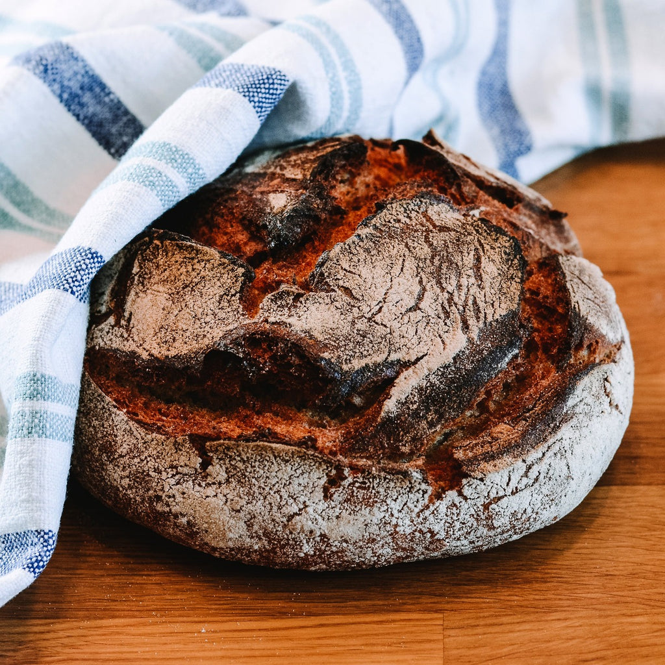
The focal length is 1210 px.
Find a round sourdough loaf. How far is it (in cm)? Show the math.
Location: (353, 360)
Endpoints: (82, 388), (625, 340)
Apparent size = sqrt((625 - 82)^2 + (388 - 340)^2) = 545 px
True size ≈ 22.5 cm
Depth = focal length * true size / apparent size = 1210 * 22.5 / 545 = 50.0 cm
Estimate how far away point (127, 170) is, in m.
0.527
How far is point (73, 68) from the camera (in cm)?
58.8
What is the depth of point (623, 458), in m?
0.559
